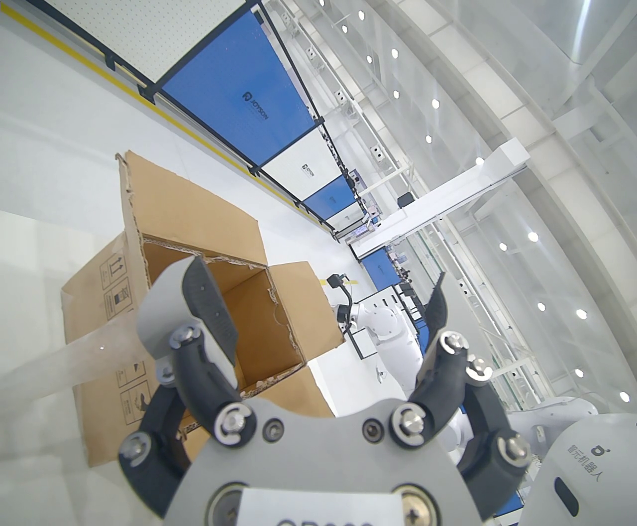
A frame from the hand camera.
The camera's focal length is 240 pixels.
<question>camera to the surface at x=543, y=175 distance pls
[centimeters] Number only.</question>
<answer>425.5</answer>
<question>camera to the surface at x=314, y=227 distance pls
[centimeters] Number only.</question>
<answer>465.5</answer>
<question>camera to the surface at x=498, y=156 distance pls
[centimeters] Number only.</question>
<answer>439.7</answer>
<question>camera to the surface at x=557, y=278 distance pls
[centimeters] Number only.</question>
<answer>504.0</answer>
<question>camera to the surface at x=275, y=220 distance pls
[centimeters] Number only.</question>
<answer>301.2</answer>
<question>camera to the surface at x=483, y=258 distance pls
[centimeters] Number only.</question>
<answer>656.1</answer>
